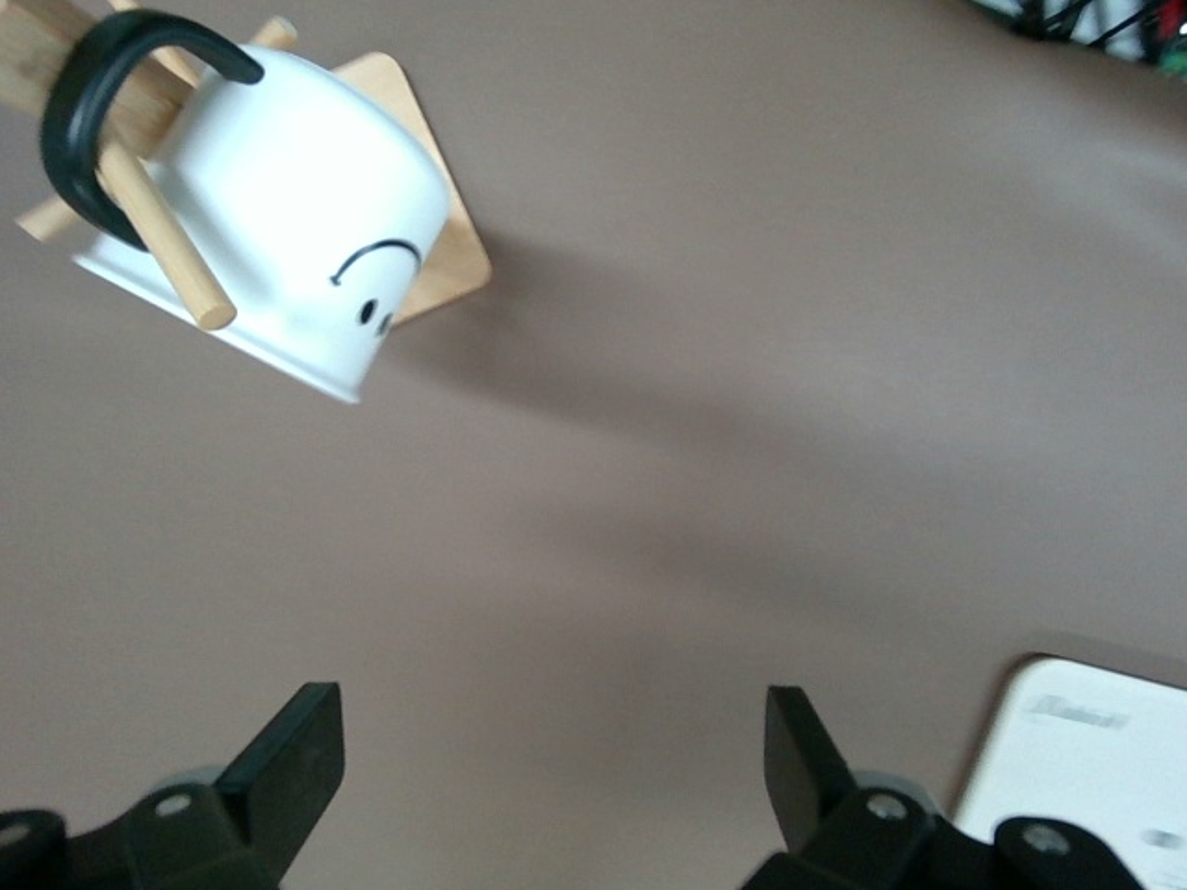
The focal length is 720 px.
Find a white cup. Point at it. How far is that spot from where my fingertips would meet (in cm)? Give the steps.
Where the fingertips would meet: at (554, 724), depth ≈ 16.4 cm
White cup: at (310, 203), depth ≈ 21.0 cm
Forward = object depth - fingertip depth = 21.0 - 16.4 = 4.6 cm
Right of the fingertips ≈ -7.4 cm
Down from the fingertips ≈ -13.6 cm
Straight-line distance = √(forward² + right² + down²) = √(4.6² + (-7.4)² + (-13.6)²) = 16.2 cm
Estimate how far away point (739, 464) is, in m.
0.543
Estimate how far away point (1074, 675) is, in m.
0.593
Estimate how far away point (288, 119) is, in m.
0.207
